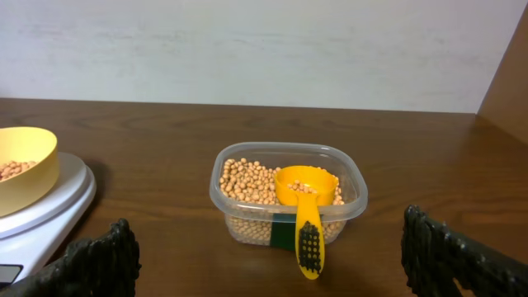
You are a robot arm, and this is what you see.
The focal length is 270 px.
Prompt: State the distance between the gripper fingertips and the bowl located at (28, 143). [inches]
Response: 14.0 inches

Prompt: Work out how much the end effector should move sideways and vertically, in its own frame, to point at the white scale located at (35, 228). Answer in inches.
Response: left by 9.0 inches, down by 4.5 inches

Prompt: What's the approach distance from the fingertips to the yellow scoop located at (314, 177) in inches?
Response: 7.8 inches

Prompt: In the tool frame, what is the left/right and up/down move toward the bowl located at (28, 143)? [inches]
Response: left by 10.9 inches, down by 2.2 inches

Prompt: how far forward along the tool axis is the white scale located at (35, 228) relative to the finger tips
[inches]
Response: 5.4 inches

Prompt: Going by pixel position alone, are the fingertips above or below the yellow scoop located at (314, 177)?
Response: below

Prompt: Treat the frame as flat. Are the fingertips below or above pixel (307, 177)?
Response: below

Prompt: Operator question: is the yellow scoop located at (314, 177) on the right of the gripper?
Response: yes

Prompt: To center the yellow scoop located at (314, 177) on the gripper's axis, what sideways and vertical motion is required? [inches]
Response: right by 2.4 inches, down by 3.6 inches

